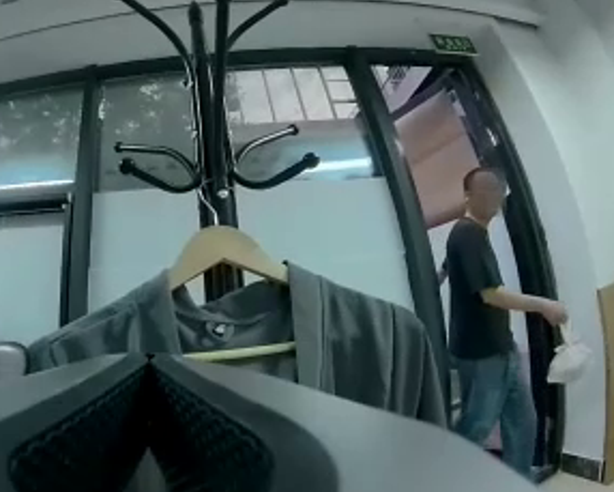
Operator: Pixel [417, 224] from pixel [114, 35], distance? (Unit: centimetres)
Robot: 188.7 centimetres.
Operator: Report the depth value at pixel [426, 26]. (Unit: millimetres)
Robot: 1905 millimetres.
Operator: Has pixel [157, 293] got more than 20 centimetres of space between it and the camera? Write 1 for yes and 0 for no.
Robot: 1
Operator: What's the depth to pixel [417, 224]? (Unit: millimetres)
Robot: 1742 millimetres.
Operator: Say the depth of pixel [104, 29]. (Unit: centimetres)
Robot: 124.8 centimetres.
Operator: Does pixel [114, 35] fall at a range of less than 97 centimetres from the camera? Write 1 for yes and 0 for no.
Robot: 0
